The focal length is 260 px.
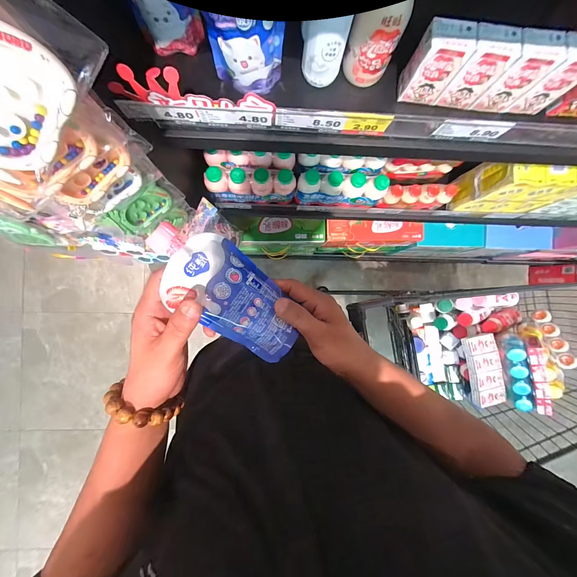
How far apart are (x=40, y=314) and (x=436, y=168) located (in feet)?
5.786

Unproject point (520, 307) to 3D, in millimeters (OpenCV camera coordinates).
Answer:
(831, 67, 946)

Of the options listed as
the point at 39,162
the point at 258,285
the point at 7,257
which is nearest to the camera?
the point at 39,162

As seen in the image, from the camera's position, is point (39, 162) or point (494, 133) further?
point (494, 133)

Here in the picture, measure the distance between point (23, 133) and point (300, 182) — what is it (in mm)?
500

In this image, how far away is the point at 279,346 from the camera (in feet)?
0.923

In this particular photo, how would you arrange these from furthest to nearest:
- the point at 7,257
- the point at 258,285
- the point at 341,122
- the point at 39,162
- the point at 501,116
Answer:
the point at 7,257 → the point at 501,116 → the point at 341,122 → the point at 258,285 → the point at 39,162

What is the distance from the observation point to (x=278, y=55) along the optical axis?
31.9 cm

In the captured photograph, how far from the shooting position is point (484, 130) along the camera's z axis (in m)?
0.347

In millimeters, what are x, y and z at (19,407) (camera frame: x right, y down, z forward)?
(-1296, 573, 1277)

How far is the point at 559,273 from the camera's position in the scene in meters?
1.255

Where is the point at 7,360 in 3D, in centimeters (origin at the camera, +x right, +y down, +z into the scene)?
(-134.9, 34.3, 126.9)

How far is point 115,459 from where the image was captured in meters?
0.263

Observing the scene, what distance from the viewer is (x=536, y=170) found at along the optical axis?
51.6cm

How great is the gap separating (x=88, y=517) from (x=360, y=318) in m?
0.439

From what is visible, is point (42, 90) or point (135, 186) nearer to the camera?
point (42, 90)

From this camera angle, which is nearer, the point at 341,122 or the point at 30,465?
the point at 341,122

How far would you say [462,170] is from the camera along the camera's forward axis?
67.7 cm

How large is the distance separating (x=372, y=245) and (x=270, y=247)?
1.311 feet

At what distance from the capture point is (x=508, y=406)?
78.4 cm

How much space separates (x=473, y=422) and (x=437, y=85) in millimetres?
411

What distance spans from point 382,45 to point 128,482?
1.778 feet

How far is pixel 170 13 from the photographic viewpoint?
0.988 feet
